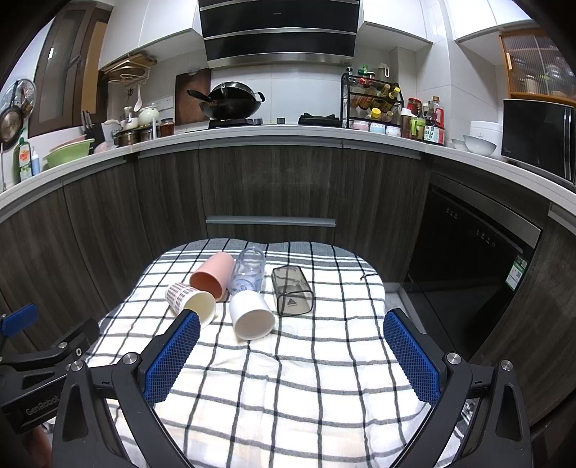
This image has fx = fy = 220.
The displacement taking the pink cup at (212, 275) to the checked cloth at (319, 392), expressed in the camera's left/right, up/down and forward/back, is 18 cm to the right, 15 cm down and 13 cm back.
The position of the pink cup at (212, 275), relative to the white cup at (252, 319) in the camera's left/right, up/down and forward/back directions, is 9 cm to the left, 6 cm up and 7 cm forward.
